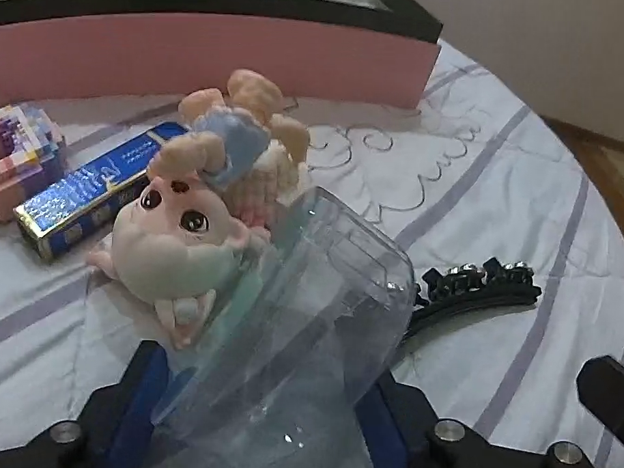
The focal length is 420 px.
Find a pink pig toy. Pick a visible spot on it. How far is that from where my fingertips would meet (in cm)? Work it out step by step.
Where the fingertips would meet: at (254, 351), depth ≈ 13.1 cm
Pink pig toy: at (179, 246), depth ≈ 10.9 cm
Forward = object depth - fingertip depth = 10.9 - 13.1 = -2.2 cm
Right of the fingertips ≈ -2.0 cm
Down from the fingertips ≈ -3.4 cm
Straight-line distance = sqrt(forward^2 + right^2 + down^2) = sqrt((-2.2)^2 + (-2.0)^2 + (-3.4)^2) = 4.5 cm
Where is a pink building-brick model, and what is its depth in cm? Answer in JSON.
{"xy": [4, 156], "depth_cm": 13.3}
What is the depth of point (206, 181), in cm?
11.4
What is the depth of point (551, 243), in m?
0.17
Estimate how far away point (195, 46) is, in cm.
18.2
